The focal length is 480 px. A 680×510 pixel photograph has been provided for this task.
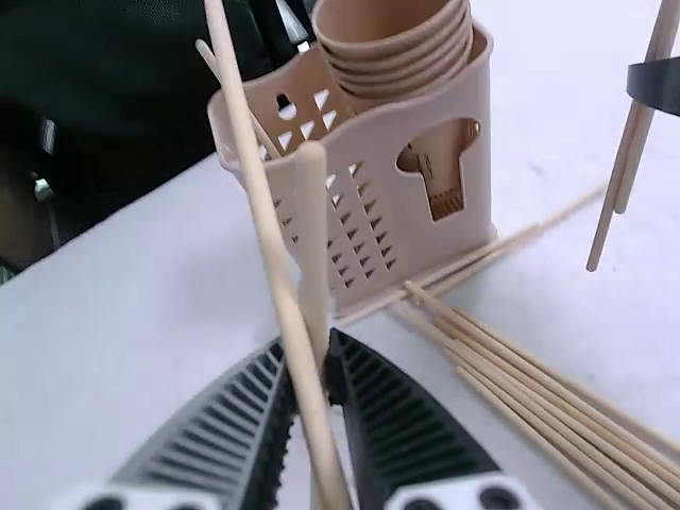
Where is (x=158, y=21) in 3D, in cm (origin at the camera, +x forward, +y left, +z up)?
(62.7, 23.7, 30.5)

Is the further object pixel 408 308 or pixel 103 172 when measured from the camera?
pixel 103 172

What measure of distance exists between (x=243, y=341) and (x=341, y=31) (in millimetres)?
239

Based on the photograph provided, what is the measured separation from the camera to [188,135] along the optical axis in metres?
0.769

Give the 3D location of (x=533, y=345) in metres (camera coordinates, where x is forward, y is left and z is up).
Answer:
(0.310, -0.124, -0.057)

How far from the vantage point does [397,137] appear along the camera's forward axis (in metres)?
0.247

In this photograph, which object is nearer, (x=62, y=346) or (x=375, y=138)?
(x=375, y=138)

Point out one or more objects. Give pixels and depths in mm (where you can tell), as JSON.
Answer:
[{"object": "wooden chopstick", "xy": [265, 235]}, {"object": "beige perforated basket", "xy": [361, 213], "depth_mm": 286}]

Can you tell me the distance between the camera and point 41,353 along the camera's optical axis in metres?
0.447

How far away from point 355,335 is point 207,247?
18.5 cm

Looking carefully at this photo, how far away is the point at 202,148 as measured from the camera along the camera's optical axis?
771 millimetres

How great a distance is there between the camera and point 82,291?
47.9 centimetres

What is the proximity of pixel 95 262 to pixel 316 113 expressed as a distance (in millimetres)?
324

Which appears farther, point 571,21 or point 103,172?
point 103,172

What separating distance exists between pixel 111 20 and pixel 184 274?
1.224ft

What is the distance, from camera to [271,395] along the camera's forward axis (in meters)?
0.103

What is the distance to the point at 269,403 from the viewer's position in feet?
0.331

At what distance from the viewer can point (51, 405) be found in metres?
0.408
